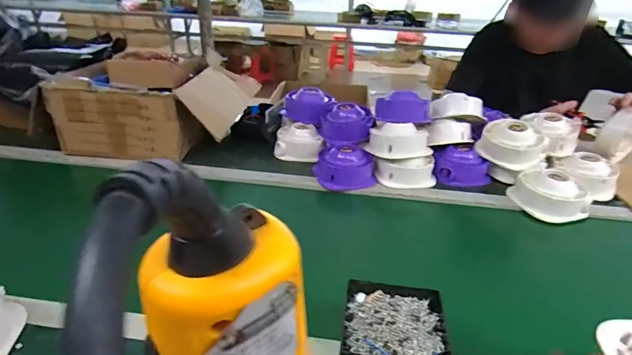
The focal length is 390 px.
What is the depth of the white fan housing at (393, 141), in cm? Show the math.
Edges: (363, 148), (431, 149)
True size ~ 15.8 cm
Size in pixels = sqrt((431 - 363)**2 + (149 - 148)**2) = 68 px
Depth = focal length * true size / size in pixels = 390 * 15.8 / 68 = 90.6 cm
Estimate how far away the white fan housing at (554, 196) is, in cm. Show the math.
Edges: (507, 196), (589, 196)
True size ~ 17.5 cm
Size in pixels = 589 - 507 = 82 px
Depth = focal length * true size / size in pixels = 390 * 17.5 / 82 = 83.2 cm
